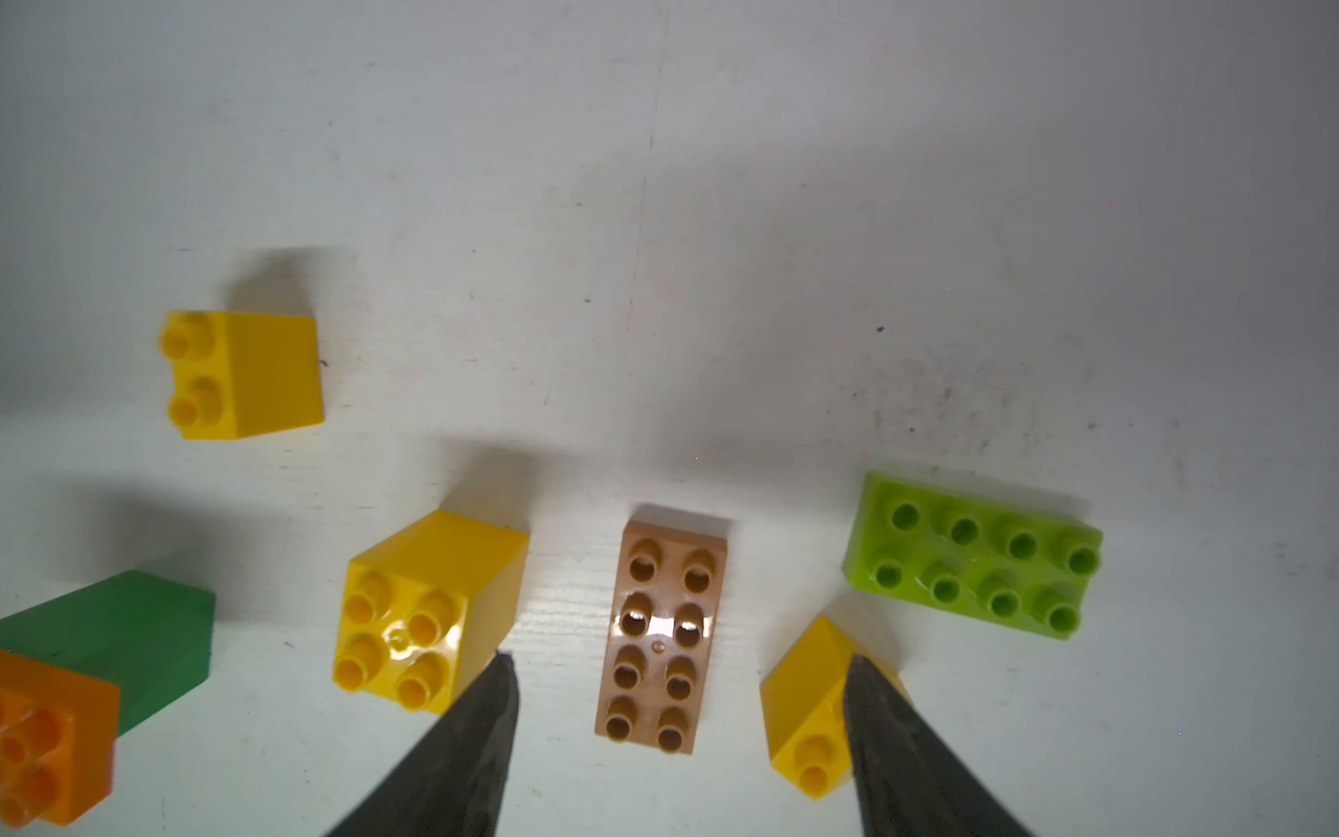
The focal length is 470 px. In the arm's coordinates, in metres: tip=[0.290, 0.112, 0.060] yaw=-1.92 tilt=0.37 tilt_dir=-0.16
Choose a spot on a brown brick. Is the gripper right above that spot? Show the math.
Brown brick: pixel (662, 631)
Going straight down, the gripper lands at: (684, 583)
Error right in the picture ≈ -0.007 m
Error up in the picture ≈ -0.016 m
Picture right, in the arm's axes = (cos(yaw), sin(yaw)) = (cos(-1.92), sin(-1.92)) = (-0.342, -0.940)
Picture up, in the arm's axes = (-sin(yaw), cos(yaw)) = (0.940, -0.342)
Move = error right × picture right + error up × picture up = -0.007 × (-0.342, -0.940) + (-0.016) × (0.940, -0.342) = (-0.013, 0.012) m
Target = tip + move = (0.290, 0.112) + (-0.013, 0.012) = (0.277, 0.124) m
Distance to move = √((-0.013)² + 0.012²) = 0.018 m
Lined up (within 0.02 m)? 0.018 < 0.02, so yes
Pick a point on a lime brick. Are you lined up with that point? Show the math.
Lime brick: pixel (976, 554)
Going straight down, the gripper lands at: (684, 583)
Error right in the picture ≈ 0.084 m
Error up in the picture ≈ 0.010 m
Picture right, in the arm's axes = (cos(yaw), sin(yaw)) = (cos(-1.92), sin(-1.92)) = (-0.342, -0.940)
Picture up, in the arm's axes = (-sin(yaw), cos(yaw)) = (0.940, -0.342)
Move = error right × picture right + error up × picture up = 0.084 × (-0.342, -0.940) + 0.010 × (0.940, -0.342) = (-0.019, -0.082) m
Target = tip + move = (0.290, 0.112) + (-0.019, -0.082) = (0.271, 0.030) m
Distance to move = √((-0.019)² + (-0.082)²) = 0.084 m
Lined up (within 0.02 m)? 0.084 ≥ 0.02, so no
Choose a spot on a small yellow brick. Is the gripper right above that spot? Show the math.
Small yellow brick: pixel (805, 702)
Going straight down, the gripper lands at: (684, 583)
Error right in the picture ≈ 0.034 m
Error up in the picture ≈ -0.027 m
Picture right, in the arm's axes = (cos(yaw), sin(yaw)) = (cos(-1.92), sin(-1.92)) = (-0.342, -0.940)
Picture up, in the arm's axes = (-sin(yaw), cos(yaw)) = (0.940, -0.342)
Move = error right × picture right + error up × picture up = 0.034 × (-0.342, -0.940) + (-0.027) × (0.940, -0.342) = (-0.037, -0.023) m
Target = tip + move = (0.290, 0.112) + (-0.037, -0.023) = (0.253, 0.089) m
Distance to move = √((-0.037)² + (-0.023)²) = 0.044 m
Lined up (within 0.02 m)? 0.044 ≥ 0.02, so no
